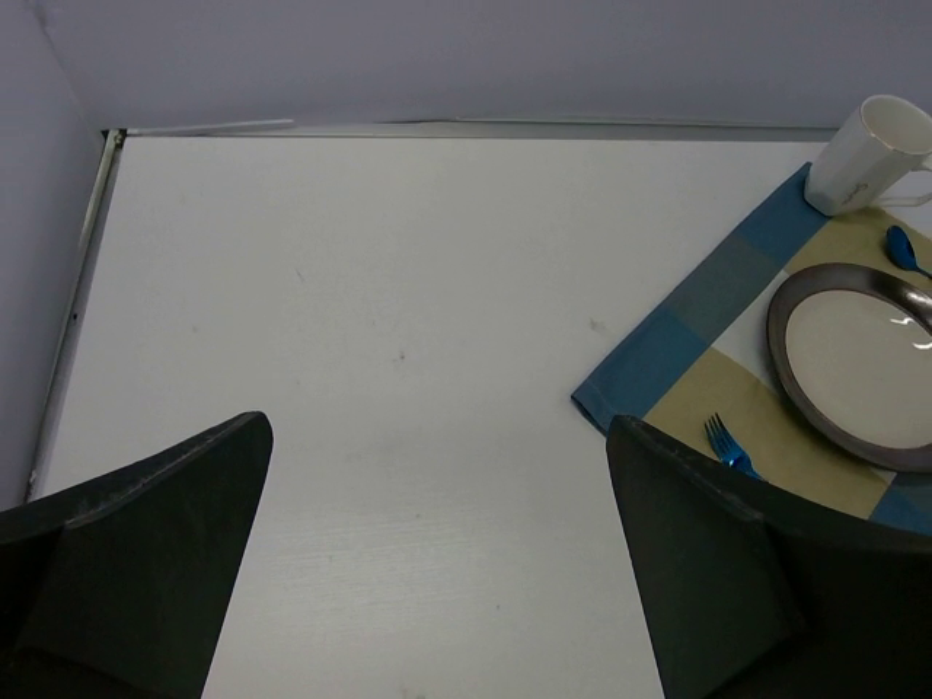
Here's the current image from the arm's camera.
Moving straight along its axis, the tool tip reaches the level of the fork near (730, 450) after 17.8 cm.
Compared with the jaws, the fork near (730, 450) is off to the right.
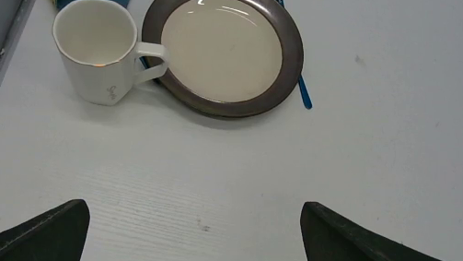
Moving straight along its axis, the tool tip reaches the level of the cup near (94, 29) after 27.4 cm.
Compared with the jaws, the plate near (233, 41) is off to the right.
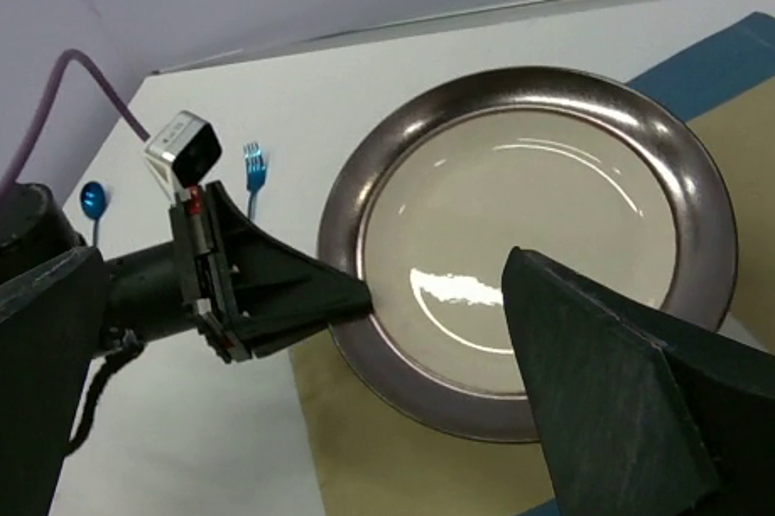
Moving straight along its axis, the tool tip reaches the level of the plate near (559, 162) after 17.5 cm.
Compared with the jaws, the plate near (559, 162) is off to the right.
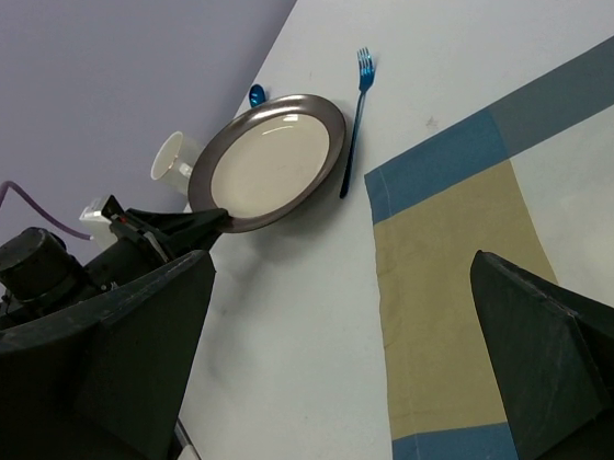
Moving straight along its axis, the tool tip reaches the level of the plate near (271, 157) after 33.8 cm.
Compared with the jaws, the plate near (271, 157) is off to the left.
